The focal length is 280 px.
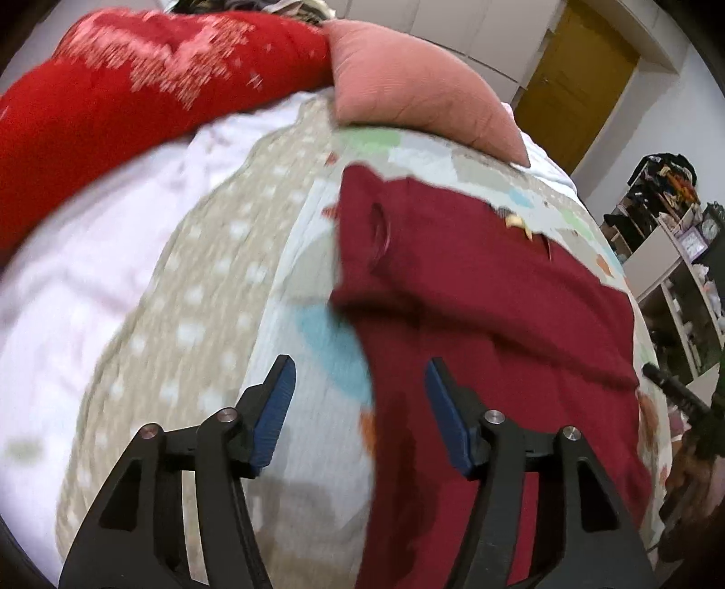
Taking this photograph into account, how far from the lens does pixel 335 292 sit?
0.601ft

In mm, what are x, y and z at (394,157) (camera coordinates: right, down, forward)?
(50, -191, 347)

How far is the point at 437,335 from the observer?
0.590ft

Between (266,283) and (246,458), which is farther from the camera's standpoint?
(266,283)

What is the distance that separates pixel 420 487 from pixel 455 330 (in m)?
0.103

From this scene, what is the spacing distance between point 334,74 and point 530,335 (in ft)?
1.638

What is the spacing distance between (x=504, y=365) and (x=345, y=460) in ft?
0.428

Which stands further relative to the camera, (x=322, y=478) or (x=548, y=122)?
(x=548, y=122)

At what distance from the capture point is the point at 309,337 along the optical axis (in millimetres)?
175

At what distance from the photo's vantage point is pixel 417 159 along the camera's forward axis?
358 millimetres

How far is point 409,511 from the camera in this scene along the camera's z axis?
4.47 inches

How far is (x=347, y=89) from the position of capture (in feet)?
1.079

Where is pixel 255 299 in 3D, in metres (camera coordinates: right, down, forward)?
(-0.069, 0.001, 0.180)

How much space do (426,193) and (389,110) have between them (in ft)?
0.574

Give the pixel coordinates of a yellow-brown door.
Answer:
[575, 82]

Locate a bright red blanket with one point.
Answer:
(136, 82)

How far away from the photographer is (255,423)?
0.254 feet

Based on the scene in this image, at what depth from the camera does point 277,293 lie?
187 millimetres

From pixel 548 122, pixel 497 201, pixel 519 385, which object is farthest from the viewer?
pixel 548 122
